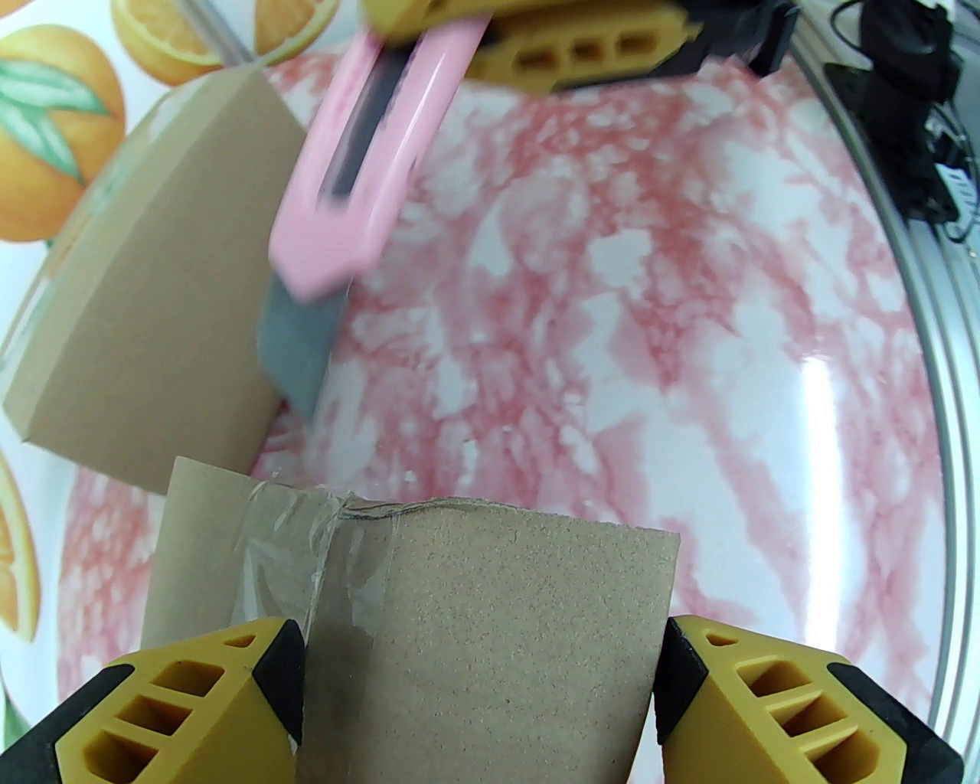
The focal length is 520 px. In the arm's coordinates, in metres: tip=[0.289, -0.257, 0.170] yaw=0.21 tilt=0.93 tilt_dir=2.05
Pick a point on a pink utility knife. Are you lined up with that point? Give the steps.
Pink utility knife: pixel (386, 104)
Spot straight below the gripper: (449, 632)
Offset right in the picture ≈ 0.003 m
Offset up in the picture ≈ 0.092 m
Picture right, in the arm's axes = (cos(yaw), sin(yaw)) = (cos(0.21), sin(0.21)) = (0.978, 0.208)
Picture up, in the arm's axes = (-sin(yaw), cos(yaw)) = (-0.208, 0.978)
Move = offset right · picture right + offset up · picture up = 0.003 · (0.978, 0.208) + 0.092 · (-0.208, 0.978) = (-0.016, 0.091) m
Goal = tip + move = (0.289, -0.257) + (-0.016, 0.091) = (0.273, -0.166) m
Distance to move = √((-0.016)² + 0.091²) = 0.092 m
Lined up (within 0.02 m)? 0.092 ≥ 0.02, so no
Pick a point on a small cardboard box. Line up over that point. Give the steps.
Small cardboard box: pixel (134, 368)
Spot straight below the gripper: (449, 632)
Offset right in the picture ≈ -0.183 m
Offset up in the picture ≈ 0.106 m
Picture right, in the arm's axes = (cos(yaw), sin(yaw)) = (cos(0.21), sin(0.21)) = (0.978, 0.208)
Picture up, in the arm's axes = (-sin(yaw), cos(yaw)) = (-0.208, 0.978)
Move = offset right · picture right + offset up · picture up = -0.183 · (0.978, 0.208) + 0.106 · (-0.208, 0.978) = (-0.201, 0.066) m
Goal = tip + move = (0.289, -0.257) + (-0.201, 0.066) = (0.088, -0.191) m
Distance to move = √((-0.201)² + 0.066²) = 0.212 m
Lined up to begin with (within 0.02 m)? 0.212 ≥ 0.02, so no
